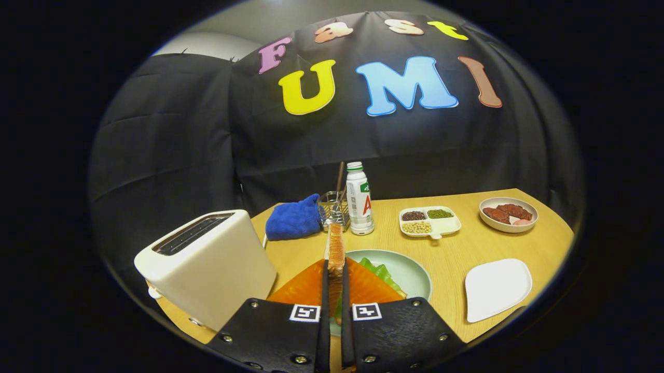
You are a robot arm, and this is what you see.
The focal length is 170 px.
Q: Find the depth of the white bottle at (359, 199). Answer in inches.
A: 15.9 inches.
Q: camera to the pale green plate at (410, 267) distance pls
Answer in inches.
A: 9.3 inches.
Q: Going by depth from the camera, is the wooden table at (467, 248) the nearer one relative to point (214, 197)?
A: Yes.
